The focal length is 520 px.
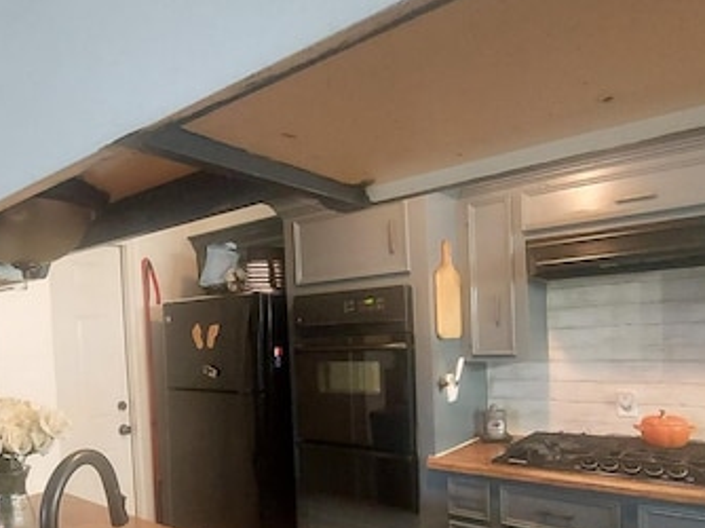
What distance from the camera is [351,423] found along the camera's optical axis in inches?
84.4

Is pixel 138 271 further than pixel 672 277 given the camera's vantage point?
Yes

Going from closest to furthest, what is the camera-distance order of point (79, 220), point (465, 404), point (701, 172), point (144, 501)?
point (79, 220), point (701, 172), point (465, 404), point (144, 501)

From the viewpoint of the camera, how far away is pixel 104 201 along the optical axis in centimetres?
95

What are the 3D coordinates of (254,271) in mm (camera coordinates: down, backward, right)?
(50, -2594, -517)

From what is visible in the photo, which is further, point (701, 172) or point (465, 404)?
point (465, 404)

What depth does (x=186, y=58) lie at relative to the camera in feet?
1.43

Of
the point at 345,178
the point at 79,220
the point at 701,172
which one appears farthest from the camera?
the point at 701,172

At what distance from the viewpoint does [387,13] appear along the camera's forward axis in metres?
0.36

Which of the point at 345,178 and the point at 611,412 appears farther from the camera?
the point at 611,412

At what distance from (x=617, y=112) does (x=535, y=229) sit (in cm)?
160

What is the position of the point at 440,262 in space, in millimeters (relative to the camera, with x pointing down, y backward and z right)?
(18, -2147, 314)

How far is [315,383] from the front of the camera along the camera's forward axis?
7.40 ft

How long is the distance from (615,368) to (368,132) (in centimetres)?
203

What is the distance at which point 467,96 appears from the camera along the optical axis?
54 cm

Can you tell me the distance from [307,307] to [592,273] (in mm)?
1083

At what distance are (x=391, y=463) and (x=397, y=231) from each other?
3.04ft

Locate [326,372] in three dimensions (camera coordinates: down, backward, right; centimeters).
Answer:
(49, -224, -13)

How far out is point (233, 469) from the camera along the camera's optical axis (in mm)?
2395

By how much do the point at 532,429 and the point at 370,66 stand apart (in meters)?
2.22

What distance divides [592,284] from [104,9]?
86.9 inches

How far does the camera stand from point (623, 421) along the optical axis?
222 cm

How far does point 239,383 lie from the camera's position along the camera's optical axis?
2.42 meters
